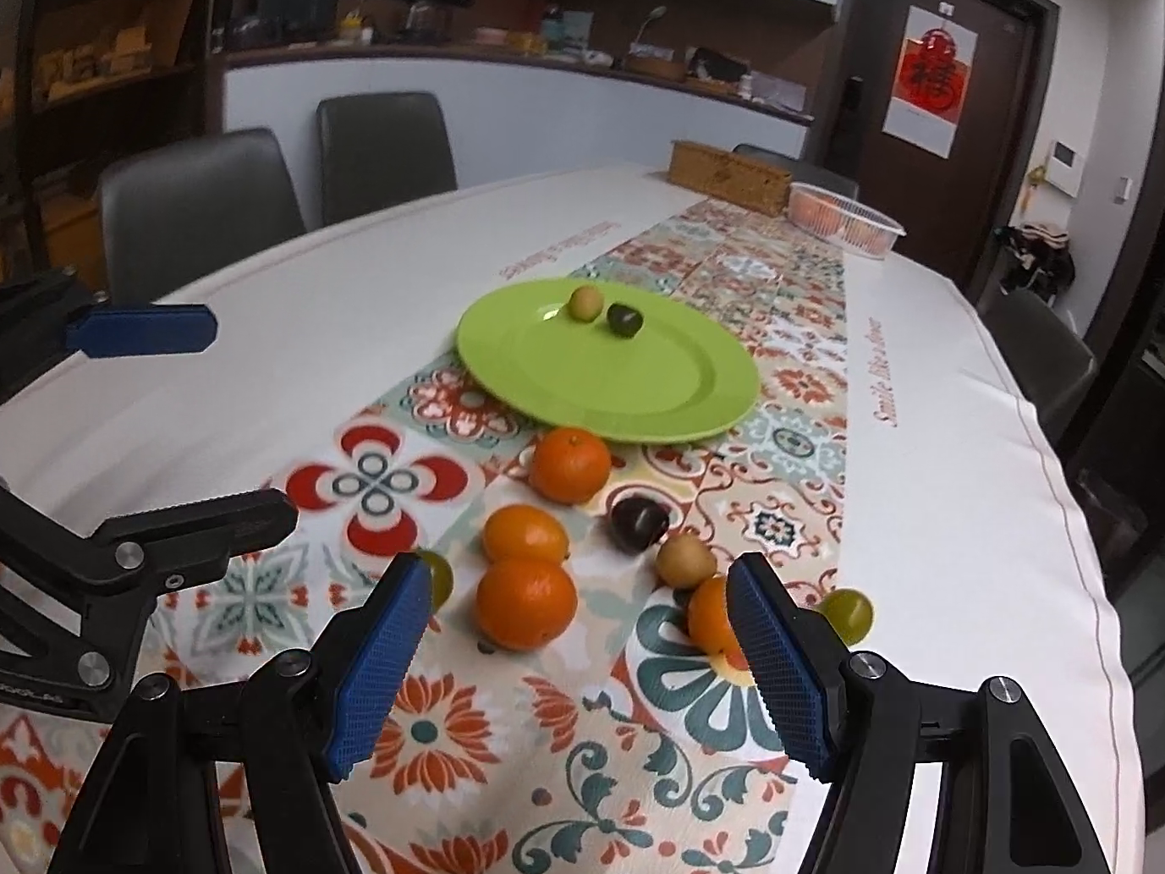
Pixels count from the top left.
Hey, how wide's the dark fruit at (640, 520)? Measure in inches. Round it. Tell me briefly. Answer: The dark fruit at (640, 520) is approximately 1in in width.
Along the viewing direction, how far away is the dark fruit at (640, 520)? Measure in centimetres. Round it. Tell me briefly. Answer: The dark fruit at (640, 520) is at a depth of 24cm.
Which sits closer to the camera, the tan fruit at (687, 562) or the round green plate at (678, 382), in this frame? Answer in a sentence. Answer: The tan fruit at (687, 562) and the round green plate at (678, 382) differ in depth, and the closer of them is the tan fruit.
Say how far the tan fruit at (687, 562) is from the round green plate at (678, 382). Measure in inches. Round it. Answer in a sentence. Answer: The 3D distance between the tan fruit at (687, 562) and the round green plate at (678, 382) comes to 7in.
